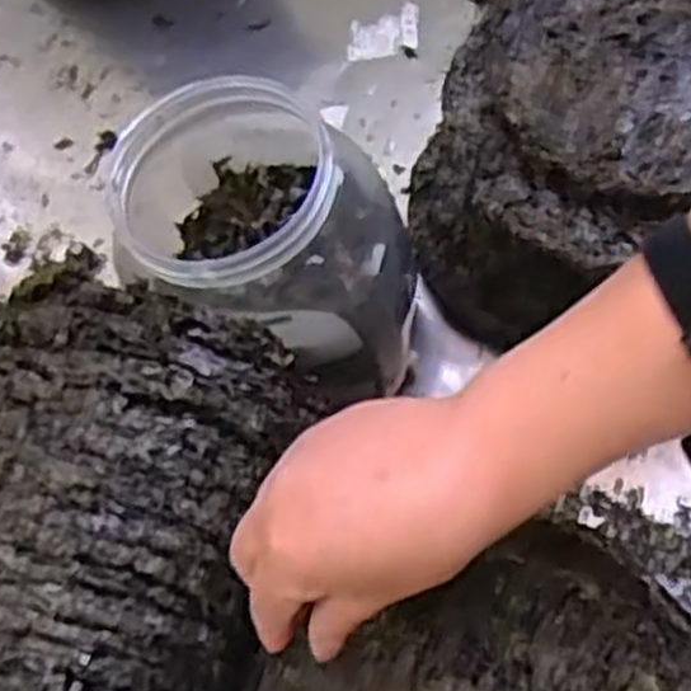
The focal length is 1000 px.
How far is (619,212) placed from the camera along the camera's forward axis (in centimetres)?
48.3

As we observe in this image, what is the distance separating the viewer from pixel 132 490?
45.0cm

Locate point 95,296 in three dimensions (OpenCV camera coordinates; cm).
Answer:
(-11.3, -2.5, 48.6)

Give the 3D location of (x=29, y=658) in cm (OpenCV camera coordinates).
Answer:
(-11.8, 11.8, 43.0)

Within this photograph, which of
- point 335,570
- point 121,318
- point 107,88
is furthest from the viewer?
point 107,88

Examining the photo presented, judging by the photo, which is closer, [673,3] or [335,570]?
[335,570]

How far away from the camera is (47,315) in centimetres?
48.8

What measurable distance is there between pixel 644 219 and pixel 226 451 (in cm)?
22.6

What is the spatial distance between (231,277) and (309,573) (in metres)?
0.154

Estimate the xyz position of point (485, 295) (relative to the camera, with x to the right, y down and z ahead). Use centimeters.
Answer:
(8.8, -3.2, 61.9)

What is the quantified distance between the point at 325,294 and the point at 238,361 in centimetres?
8.0

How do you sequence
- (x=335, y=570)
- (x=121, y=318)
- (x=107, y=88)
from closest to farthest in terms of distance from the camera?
(x=335, y=570)
(x=121, y=318)
(x=107, y=88)

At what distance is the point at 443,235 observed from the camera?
0.654 metres

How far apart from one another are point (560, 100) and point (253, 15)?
0.342 m

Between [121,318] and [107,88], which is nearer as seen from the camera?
[121,318]

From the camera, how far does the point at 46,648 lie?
432 millimetres

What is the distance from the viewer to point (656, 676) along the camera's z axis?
39.0 centimetres

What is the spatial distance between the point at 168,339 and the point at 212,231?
12.4 centimetres

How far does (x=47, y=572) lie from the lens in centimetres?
44.0

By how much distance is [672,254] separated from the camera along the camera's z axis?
325 millimetres

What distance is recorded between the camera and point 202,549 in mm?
456

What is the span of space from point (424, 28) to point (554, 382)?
1.563ft
